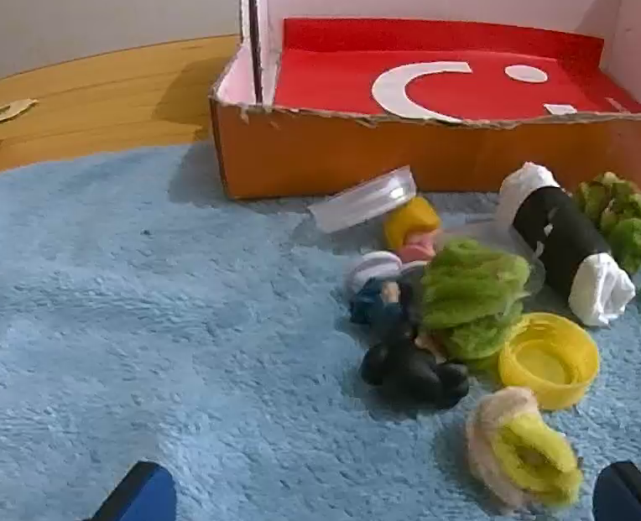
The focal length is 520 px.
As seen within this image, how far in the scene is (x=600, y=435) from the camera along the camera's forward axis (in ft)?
0.411

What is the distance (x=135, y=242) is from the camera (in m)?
0.204

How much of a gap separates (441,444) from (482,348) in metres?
0.028

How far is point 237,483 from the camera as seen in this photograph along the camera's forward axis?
0.123 metres

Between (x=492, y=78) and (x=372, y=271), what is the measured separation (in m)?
0.242

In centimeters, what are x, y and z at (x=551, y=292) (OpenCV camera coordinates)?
(8.0, 1.0, 16.6)

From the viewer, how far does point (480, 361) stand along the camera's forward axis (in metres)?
0.136

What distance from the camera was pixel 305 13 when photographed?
35.2 centimetres

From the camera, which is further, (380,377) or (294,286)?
(294,286)

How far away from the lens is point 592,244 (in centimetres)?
14.6

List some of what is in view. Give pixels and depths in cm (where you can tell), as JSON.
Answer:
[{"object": "orange cardboard box", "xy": [467, 154], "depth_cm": 19.4}, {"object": "yellow cap", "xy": [551, 360], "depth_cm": 14.1}, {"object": "clear lid", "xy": [362, 196]}, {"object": "black toy", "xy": [413, 372], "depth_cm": 13.0}, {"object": "blue towel", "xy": [132, 326], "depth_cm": 16.7}, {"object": "black-and-white roll", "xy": [564, 242], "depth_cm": 15.2}]

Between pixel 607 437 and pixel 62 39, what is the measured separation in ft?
4.949

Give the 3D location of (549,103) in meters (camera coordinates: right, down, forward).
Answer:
(0.146, -0.107, 0.303)

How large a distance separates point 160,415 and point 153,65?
36.0 centimetres

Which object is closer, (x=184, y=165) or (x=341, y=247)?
(x=341, y=247)

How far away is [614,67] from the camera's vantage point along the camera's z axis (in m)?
0.346

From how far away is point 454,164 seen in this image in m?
0.200

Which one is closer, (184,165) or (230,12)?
(184,165)
